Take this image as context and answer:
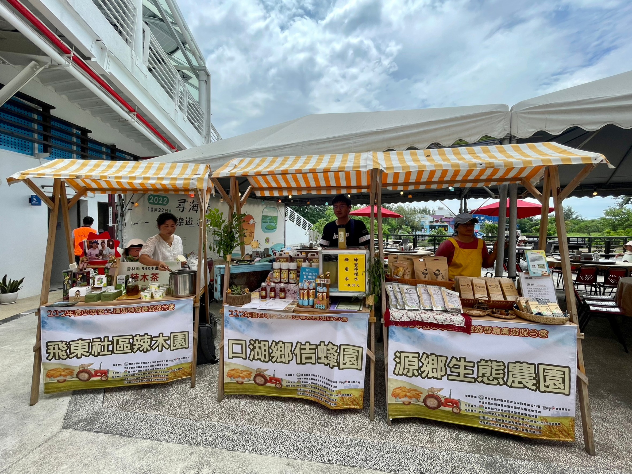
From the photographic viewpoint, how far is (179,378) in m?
2.83

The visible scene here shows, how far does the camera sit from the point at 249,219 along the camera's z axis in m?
6.97

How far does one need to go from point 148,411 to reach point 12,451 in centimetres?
84

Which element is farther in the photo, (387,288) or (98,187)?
(98,187)

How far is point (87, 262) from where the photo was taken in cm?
325

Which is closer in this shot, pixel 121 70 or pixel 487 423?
pixel 487 423

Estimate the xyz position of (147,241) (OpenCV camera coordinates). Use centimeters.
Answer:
(-208, 6, 344)

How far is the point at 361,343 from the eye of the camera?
2.42 meters

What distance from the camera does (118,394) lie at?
2.73m

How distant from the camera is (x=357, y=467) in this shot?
188 centimetres

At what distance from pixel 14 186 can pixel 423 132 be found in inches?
299

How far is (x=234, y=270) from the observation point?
3896mm

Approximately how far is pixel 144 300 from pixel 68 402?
1.10m

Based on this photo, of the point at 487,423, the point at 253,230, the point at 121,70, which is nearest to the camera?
the point at 487,423

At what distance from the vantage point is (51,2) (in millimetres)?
3920

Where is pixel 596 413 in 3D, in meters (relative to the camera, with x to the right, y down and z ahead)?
(2.42, 1.52, 2.40)

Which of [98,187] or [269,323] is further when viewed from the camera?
[98,187]

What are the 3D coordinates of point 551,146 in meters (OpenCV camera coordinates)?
(2.01, -0.77, 2.37)

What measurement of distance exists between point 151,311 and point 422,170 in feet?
9.20

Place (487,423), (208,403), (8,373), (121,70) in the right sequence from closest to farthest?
(487,423) < (208,403) < (8,373) < (121,70)

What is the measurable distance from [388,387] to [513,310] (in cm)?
123

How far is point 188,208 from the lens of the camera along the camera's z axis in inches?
303

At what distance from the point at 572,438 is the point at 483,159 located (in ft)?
7.09
